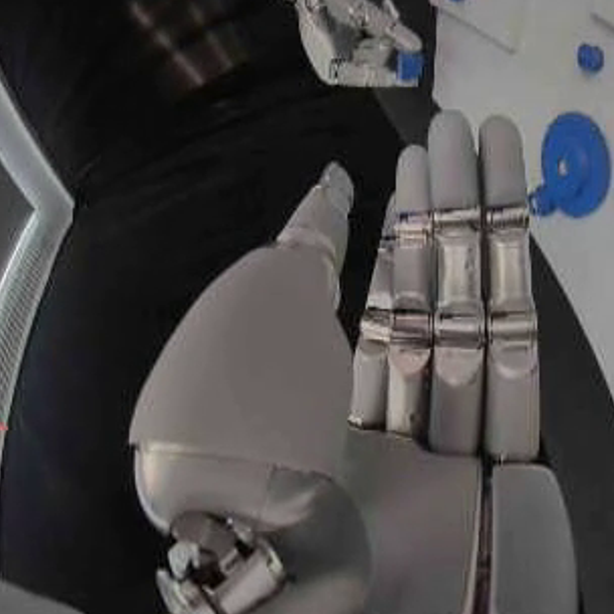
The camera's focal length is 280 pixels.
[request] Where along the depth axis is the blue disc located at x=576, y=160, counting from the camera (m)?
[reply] 0.115 metres
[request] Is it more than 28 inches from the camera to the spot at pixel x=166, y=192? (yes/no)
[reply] yes
